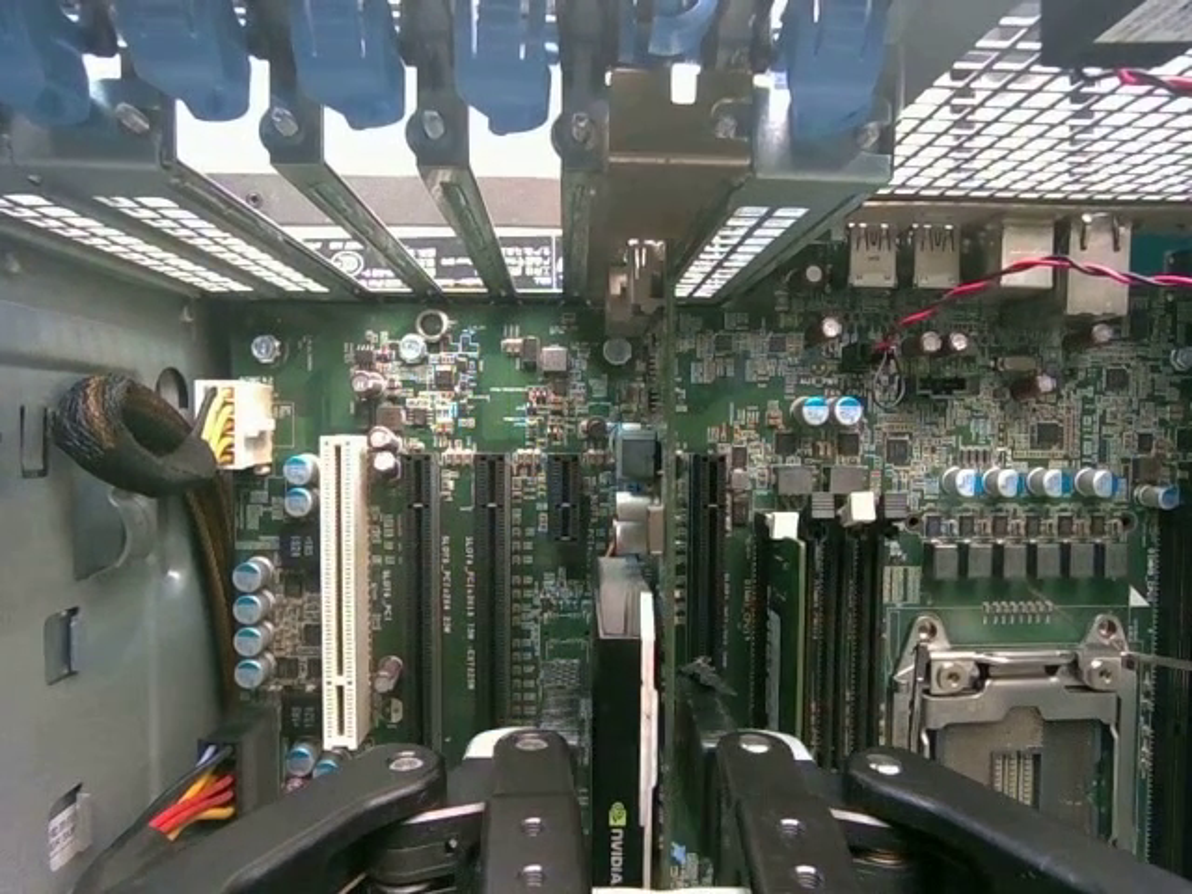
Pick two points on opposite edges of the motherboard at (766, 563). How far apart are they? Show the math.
True span ≈ 27.1 cm
Edge pixels: (236, 577), (1158, 553)
Apparent span = √((1158 - 236)² + (577 - 553)²) = 922 px
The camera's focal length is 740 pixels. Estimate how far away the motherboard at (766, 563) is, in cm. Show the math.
Depth = focal length · true span / apparent span = 740 · 27.1 / 922 = 21.8 cm
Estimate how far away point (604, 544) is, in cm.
21.3
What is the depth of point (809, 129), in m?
0.100
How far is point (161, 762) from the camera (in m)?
0.184
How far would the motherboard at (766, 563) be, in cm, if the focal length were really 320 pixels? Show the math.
Depth = focal length · true span / apparent span = 320 · 27.1 / 922 = 9.4 cm
